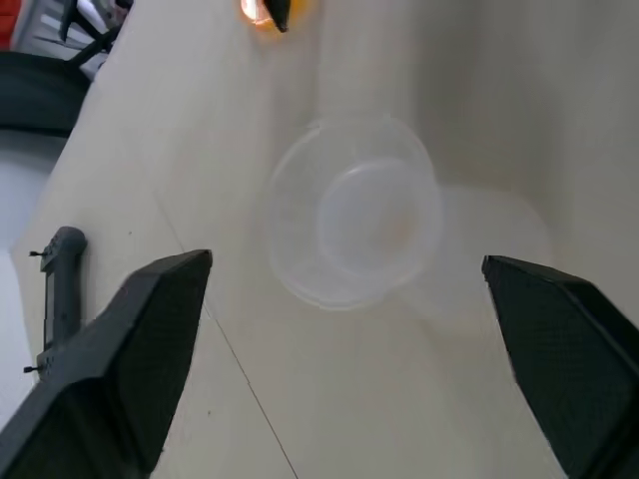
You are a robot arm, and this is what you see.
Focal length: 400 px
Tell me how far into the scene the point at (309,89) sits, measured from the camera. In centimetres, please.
Maybe 34.4 cm.
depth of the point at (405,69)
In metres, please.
Roughly 0.289 m from the viewpoint.
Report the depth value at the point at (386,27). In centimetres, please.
I'd estimate 30.6 cm.
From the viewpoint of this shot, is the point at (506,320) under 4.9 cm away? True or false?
false
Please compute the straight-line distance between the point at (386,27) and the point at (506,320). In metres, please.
0.285 m
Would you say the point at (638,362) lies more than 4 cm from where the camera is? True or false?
true
